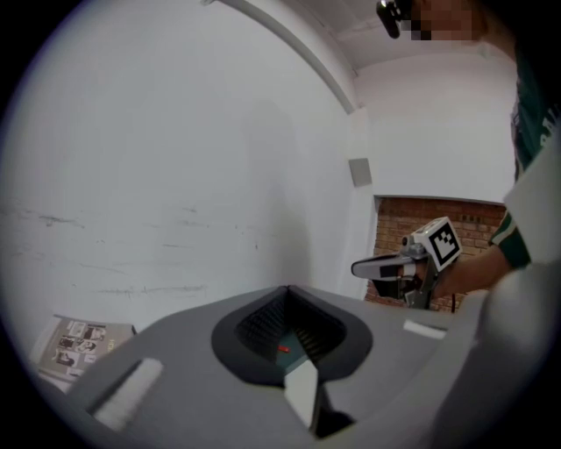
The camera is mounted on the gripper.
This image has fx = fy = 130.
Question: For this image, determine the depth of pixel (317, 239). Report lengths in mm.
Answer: 673 mm

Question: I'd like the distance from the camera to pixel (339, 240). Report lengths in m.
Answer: 0.866 m

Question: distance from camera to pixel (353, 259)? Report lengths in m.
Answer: 0.921 m

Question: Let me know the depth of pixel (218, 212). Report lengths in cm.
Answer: 33.4 cm

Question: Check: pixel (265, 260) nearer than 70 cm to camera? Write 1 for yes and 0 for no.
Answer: 1

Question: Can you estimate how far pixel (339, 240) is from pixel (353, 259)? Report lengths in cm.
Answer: 22.1 cm

